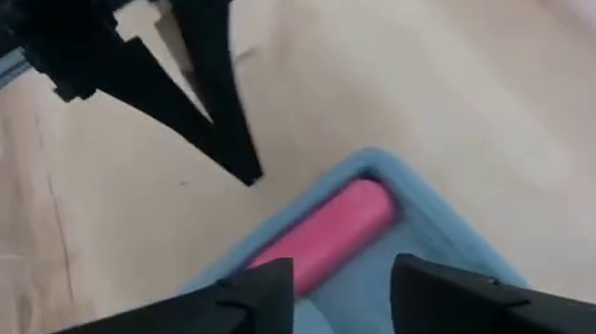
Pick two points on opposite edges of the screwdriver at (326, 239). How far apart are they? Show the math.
Physical span ≈ 2.6 cm
Edges: (306, 215), (345, 262)
Span in pixels = sqrt((345 - 306)^2 + (262 - 215)^2) = 61 px
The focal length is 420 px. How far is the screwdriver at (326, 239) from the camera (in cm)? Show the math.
Distance = focal length * physical span / span in pixels = 420 * 2.6 / 61 = 17.9 cm
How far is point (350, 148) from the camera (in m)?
0.200
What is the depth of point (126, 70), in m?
0.136
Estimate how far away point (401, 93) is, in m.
0.204
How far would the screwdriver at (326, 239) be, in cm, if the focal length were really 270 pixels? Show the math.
Distance = focal length * physical span / span in pixels = 270 * 2.6 / 61 = 11.5 cm
